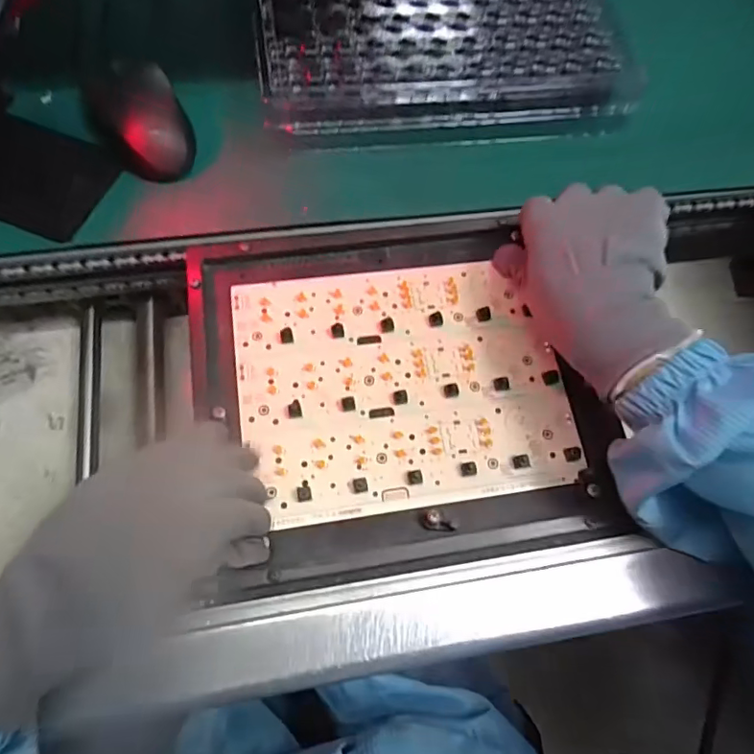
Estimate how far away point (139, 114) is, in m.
0.379
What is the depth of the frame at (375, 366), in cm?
35.6
